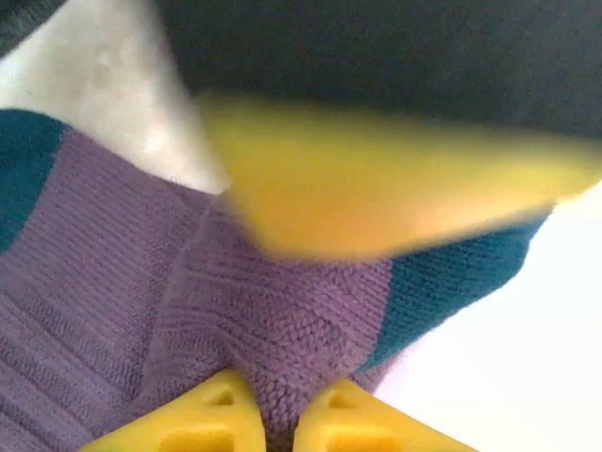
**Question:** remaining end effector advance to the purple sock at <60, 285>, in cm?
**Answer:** Close to 3.4 cm.

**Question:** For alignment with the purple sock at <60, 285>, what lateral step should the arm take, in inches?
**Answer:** Best guess: 2.2 in left.

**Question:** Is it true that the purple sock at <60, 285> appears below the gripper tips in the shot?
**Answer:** No.

